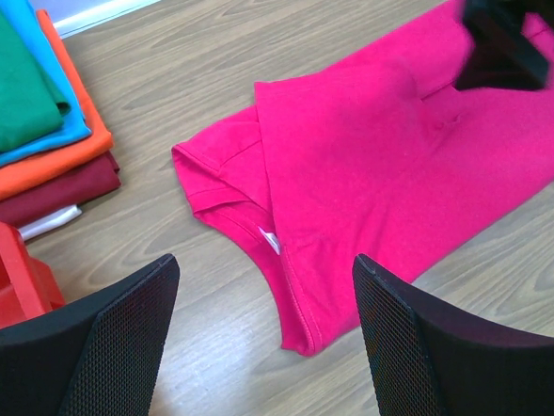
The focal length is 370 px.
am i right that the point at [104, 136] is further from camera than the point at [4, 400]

Yes

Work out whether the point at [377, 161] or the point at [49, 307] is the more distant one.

point at [377, 161]

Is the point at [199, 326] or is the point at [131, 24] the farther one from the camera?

point at [131, 24]

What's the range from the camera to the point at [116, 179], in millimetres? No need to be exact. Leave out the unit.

361

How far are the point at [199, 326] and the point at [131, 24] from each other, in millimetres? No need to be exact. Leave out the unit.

385

